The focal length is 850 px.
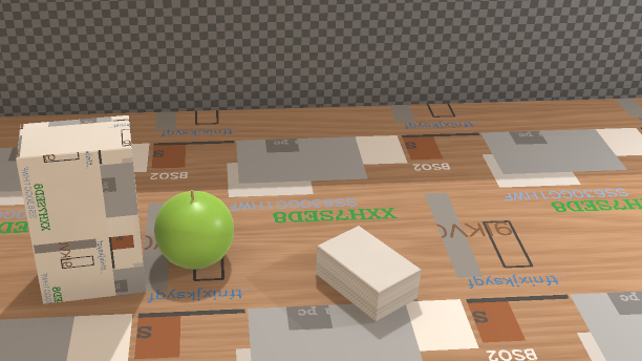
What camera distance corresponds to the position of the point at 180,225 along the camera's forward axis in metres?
0.76

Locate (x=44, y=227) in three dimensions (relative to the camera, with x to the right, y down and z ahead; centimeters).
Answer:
(-23.4, 4.0, 70.4)

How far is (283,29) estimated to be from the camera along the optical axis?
1027 millimetres

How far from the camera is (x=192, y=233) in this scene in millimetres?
756

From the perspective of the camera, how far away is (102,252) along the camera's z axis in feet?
2.40

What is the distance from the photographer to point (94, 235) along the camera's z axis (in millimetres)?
720

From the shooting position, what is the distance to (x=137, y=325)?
2.398 feet

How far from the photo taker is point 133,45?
1014 millimetres

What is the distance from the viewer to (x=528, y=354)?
2.374ft

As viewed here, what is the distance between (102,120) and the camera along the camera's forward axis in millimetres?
719

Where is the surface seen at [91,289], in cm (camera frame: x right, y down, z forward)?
(-20.6, 9.8, 75.1)

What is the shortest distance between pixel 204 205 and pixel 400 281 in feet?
0.62

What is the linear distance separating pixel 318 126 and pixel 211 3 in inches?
7.70

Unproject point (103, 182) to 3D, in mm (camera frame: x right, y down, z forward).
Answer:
(-181, 1, 694)
